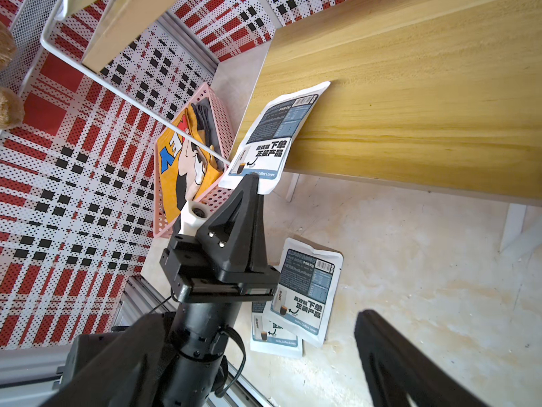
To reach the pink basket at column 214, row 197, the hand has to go left.
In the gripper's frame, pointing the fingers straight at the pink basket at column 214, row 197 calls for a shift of 9.4 cm left and 12.8 cm down.
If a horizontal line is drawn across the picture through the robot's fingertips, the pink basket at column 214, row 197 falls above it.
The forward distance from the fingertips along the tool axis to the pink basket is 38.3 cm.
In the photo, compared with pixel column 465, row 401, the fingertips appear higher.
